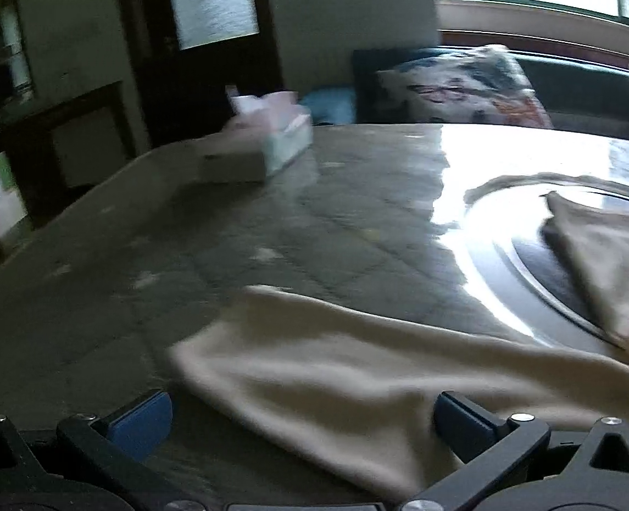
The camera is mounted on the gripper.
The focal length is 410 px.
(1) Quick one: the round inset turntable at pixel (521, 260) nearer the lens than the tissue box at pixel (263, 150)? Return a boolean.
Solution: true
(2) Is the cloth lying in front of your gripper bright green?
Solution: No, the cloth in front of my gripper is beige.
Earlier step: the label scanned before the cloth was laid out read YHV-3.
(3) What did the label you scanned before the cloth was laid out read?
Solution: The label read YHV-3.
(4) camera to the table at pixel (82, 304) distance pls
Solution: 260 mm
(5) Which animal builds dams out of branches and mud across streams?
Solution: The beaver
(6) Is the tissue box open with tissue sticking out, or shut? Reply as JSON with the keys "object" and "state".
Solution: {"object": "tissue box", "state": "open"}
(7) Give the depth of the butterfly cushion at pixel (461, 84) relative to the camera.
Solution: 1424 mm
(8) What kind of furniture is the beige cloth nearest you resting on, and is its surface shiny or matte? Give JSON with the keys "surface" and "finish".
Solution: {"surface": "table", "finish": "shiny"}
